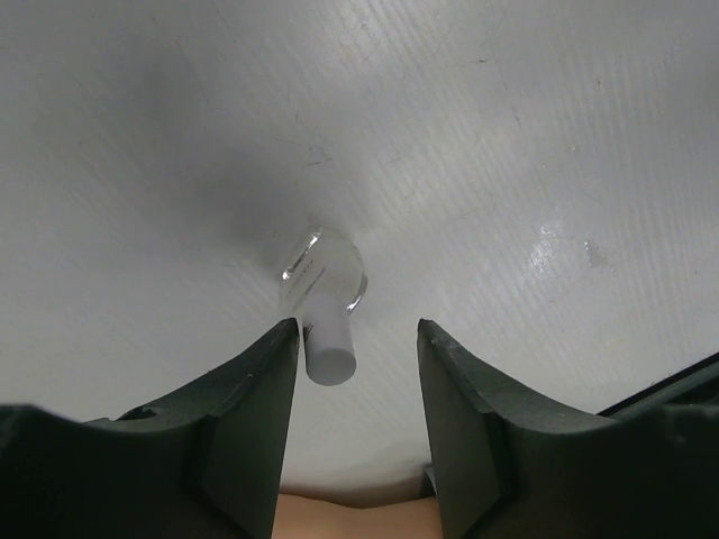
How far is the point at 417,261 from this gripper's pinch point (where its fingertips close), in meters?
0.06

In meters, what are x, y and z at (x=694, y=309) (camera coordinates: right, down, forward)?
(0.182, 0.018, 0.237)

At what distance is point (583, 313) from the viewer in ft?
0.74

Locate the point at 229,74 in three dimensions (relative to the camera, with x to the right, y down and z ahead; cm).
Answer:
(-4.4, -6.8, 14.7)

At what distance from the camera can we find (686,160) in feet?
0.62

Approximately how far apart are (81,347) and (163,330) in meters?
0.04

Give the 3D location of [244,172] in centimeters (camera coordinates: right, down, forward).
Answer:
(-4.4, -3.9, 16.4)

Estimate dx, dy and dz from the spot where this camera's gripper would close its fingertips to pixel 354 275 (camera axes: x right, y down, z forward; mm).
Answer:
(-1, -17, 12)

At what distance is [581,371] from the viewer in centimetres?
24.9

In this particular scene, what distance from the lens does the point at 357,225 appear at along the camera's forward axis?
0.18m

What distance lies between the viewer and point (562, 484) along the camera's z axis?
0.05 meters

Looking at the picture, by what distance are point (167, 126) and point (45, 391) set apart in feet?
0.46

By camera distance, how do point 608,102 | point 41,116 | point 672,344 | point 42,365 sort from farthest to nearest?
point 672,344, point 42,365, point 608,102, point 41,116

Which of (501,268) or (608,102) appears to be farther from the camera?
(501,268)

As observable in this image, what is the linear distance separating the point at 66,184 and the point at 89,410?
4.51 inches

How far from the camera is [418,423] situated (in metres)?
0.25

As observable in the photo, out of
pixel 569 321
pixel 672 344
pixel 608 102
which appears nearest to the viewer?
pixel 608 102

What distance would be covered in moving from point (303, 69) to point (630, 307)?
0.654 feet

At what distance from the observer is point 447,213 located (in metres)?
0.19

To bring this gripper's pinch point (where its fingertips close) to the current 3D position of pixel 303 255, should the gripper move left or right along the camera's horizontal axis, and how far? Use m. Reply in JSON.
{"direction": "left", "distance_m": 0.021}

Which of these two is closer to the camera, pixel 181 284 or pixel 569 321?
pixel 181 284

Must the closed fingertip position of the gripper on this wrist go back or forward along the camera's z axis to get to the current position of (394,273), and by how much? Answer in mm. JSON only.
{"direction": "forward", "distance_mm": 47}

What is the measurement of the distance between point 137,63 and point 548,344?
0.22m

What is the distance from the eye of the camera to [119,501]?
4.8cm

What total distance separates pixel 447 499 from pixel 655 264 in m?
0.18

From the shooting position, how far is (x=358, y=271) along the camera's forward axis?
0.17m

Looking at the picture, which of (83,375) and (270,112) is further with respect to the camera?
(83,375)
